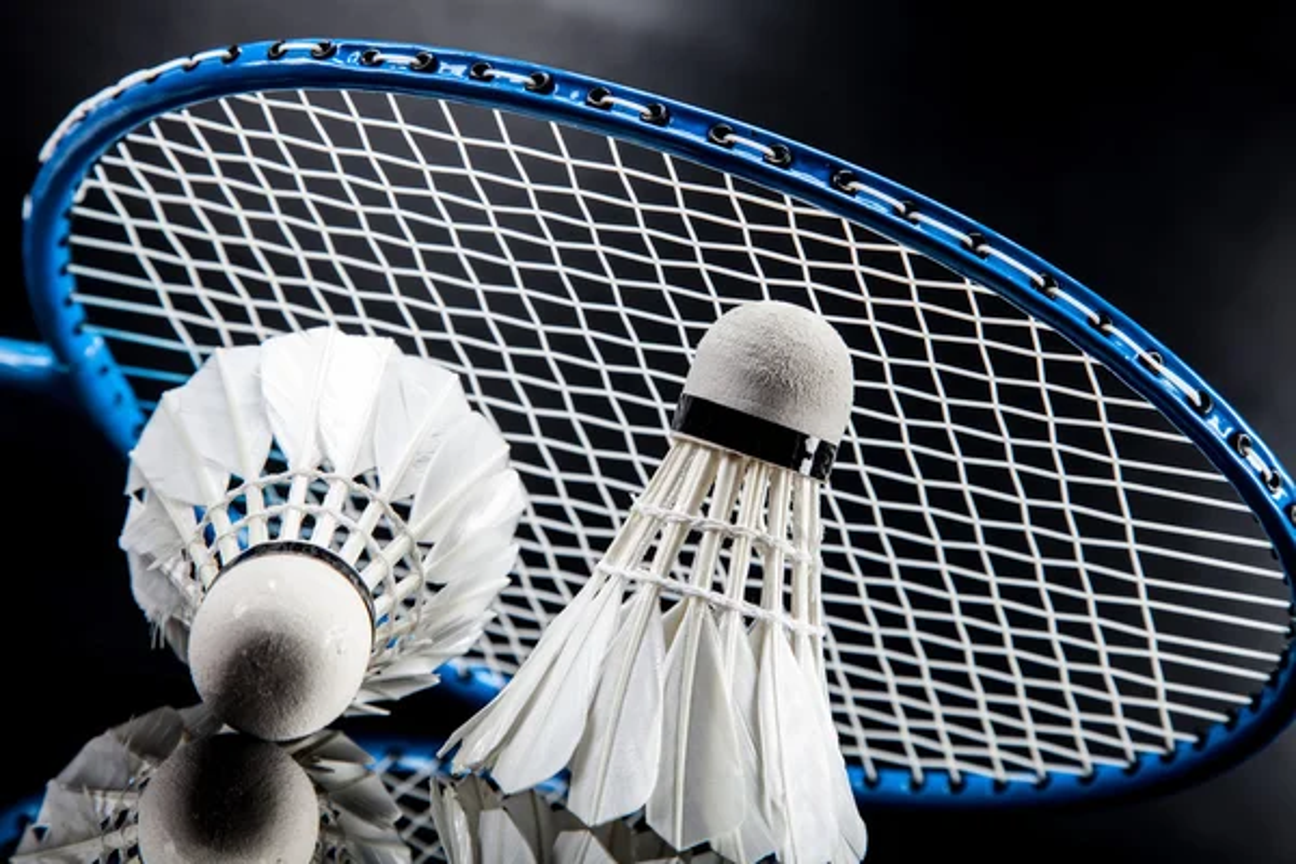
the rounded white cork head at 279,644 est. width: 3 cm
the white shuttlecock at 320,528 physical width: 6 cm
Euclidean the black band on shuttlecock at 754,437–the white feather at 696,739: 5 cm
